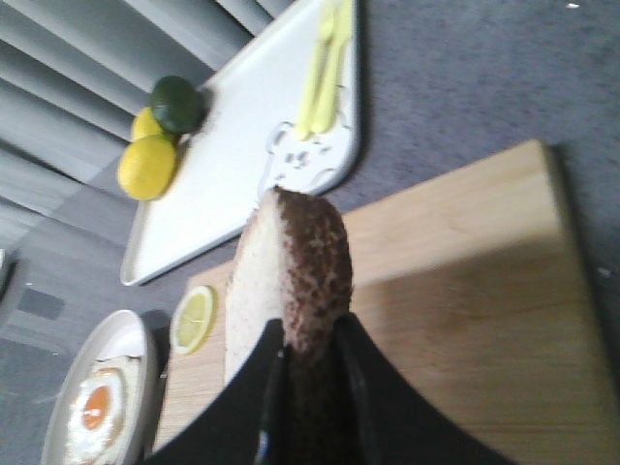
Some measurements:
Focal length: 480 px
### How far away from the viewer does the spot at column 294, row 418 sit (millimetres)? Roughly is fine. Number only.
95

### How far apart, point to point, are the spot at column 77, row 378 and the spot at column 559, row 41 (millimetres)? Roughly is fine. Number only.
540

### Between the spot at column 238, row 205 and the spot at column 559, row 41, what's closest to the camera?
spot at column 559, row 41

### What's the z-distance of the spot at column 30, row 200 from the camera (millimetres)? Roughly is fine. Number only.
1041

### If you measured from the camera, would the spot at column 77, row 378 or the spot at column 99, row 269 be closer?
spot at column 77, row 378

